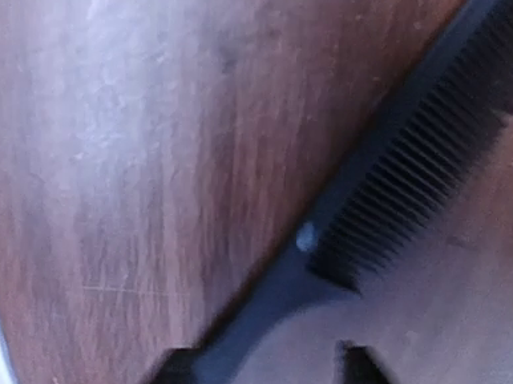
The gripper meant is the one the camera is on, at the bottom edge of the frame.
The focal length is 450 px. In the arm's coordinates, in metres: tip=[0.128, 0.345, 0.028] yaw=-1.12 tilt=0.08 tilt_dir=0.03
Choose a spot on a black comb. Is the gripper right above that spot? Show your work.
Black comb: pixel (435, 126)
Going straight down, the gripper lands at: (265, 324)
Gap right in the picture: about 0.036 m
Gap up in the picture: about 0.053 m
Picture right, in the arm's axes = (cos(yaw), sin(yaw)) = (cos(-1.12), sin(-1.12)) = (0.436, -0.900)
Picture up, in the arm's axes = (-sin(yaw), cos(yaw)) = (0.900, 0.436)
Move = gap right * picture right + gap up * picture up = 0.036 * (0.436, -0.900) + 0.053 * (0.900, 0.436) = (0.063, -0.009) m
New position = tip + move = (0.128, 0.345) + (0.063, -0.009) = (0.191, 0.336) m
Length of the move = sqrt(0.063^2 + (-0.009)^2) = 0.064 m
Lined up (within 0.02 m)? 0.064 >= 0.02, so no
